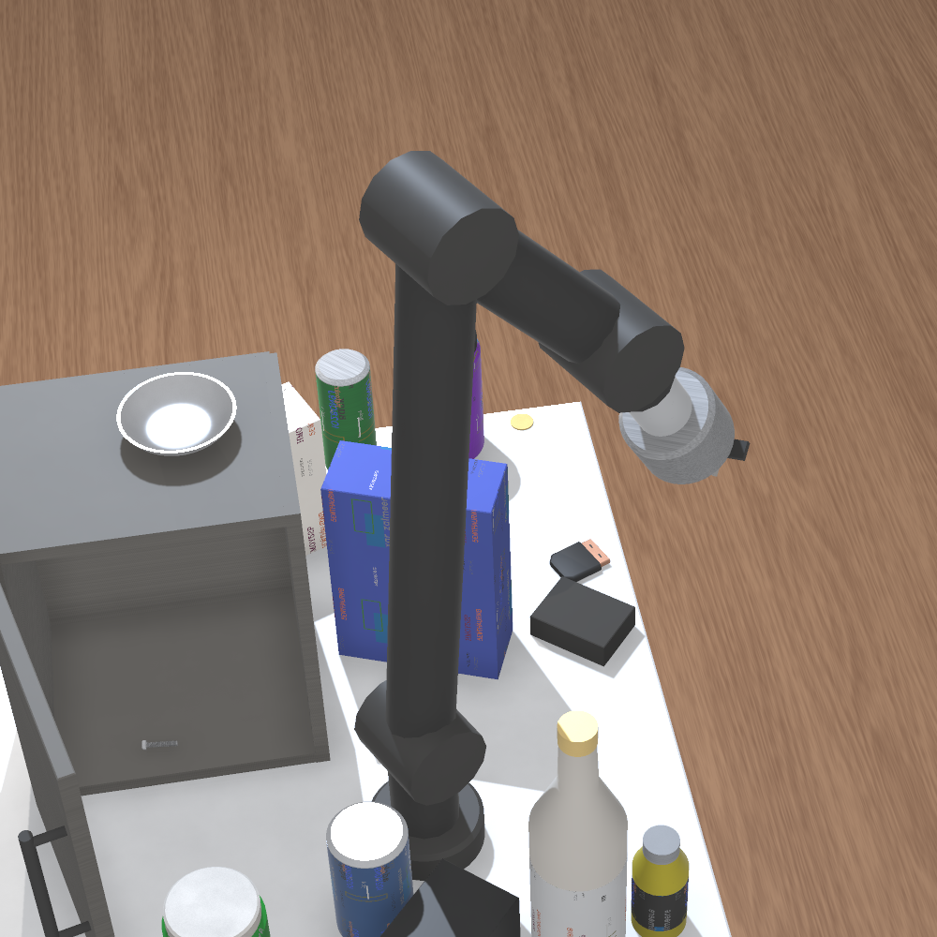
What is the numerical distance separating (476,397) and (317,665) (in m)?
0.41

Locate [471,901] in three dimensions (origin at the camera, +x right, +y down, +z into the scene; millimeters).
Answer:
(3, 349, 1893)

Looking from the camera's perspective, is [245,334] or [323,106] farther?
[323,106]

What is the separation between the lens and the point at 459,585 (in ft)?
5.92

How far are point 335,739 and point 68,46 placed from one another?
93.04 inches

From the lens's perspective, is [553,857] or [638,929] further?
[638,929]

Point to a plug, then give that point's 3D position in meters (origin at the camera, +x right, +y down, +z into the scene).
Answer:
(578, 560), at (0.105, 0.088, 2.244)

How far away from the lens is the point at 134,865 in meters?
2.02

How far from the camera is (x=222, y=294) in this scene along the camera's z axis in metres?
3.66

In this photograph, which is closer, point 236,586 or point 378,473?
point 378,473

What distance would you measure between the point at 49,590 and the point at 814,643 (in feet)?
4.13

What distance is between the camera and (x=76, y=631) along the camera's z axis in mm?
2197

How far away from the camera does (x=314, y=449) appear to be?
2190mm

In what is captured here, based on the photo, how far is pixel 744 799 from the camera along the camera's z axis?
291.5 centimetres

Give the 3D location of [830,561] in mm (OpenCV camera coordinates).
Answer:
(493, 127, 3201)

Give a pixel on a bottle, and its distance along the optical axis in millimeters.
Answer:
[660,884], 1888 millimeters

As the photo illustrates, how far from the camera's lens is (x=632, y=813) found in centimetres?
203.7

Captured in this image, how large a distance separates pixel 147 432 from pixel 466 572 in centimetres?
31.3

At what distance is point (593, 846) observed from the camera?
1.77 meters
